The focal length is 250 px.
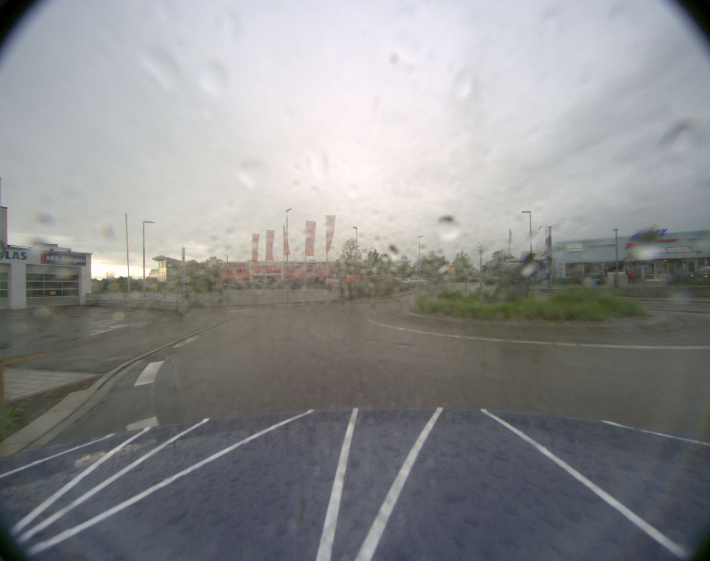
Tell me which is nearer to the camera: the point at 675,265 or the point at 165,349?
the point at 165,349

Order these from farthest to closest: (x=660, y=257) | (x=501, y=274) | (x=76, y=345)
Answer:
(x=660, y=257)
(x=501, y=274)
(x=76, y=345)

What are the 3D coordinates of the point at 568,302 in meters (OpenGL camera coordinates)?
(8.14, -0.73, -9.56)

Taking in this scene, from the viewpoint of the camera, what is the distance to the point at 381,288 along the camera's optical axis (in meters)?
30.1

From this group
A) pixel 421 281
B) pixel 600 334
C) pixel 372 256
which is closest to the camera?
pixel 600 334

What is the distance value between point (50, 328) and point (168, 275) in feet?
194

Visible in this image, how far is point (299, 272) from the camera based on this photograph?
260 ft

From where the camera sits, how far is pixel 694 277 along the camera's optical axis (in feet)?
61.1

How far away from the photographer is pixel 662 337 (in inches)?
256

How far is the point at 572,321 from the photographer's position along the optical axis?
796 cm

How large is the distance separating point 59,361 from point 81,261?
80.1ft

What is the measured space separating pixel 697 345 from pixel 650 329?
1260 millimetres

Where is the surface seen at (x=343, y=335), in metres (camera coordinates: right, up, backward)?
(-0.40, -1.71, -8.13)

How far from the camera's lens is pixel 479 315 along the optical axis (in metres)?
8.71

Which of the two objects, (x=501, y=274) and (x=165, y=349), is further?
(x=501, y=274)

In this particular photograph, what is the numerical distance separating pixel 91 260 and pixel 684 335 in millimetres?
37154

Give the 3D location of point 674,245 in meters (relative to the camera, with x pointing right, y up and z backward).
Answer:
(38.88, 4.61, -30.44)

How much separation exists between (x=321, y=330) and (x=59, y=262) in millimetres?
26851

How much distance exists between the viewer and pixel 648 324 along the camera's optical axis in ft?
24.1

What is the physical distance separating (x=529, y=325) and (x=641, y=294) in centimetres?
1837

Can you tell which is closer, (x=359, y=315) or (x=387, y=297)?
(x=359, y=315)

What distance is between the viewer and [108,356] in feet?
20.6

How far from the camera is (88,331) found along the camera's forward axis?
9.87 metres
